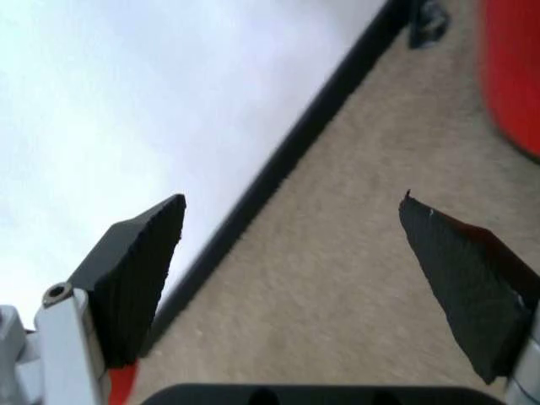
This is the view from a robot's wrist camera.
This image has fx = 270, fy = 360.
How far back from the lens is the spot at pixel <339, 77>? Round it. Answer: 43 centimeters
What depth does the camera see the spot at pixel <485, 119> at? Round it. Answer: 32 centimeters
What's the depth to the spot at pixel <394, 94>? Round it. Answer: 40 centimeters
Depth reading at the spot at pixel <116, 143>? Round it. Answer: 38 centimeters
